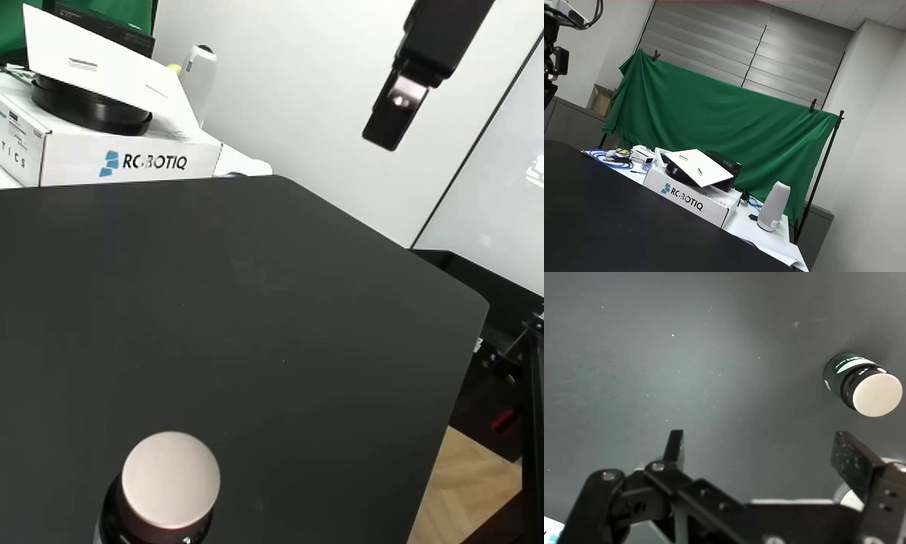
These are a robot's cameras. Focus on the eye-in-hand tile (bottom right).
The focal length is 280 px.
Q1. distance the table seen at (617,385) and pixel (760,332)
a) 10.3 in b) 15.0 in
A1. a

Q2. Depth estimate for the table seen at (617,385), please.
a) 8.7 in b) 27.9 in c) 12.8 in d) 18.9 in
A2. d

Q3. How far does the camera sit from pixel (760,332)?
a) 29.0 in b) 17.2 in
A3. b

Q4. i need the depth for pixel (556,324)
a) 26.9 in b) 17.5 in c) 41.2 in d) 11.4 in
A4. b

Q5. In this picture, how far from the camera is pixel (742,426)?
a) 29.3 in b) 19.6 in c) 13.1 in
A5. b

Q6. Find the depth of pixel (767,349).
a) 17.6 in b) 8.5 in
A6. a

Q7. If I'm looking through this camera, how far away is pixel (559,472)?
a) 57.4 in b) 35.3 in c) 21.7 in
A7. c

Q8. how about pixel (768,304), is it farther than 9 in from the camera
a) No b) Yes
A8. b

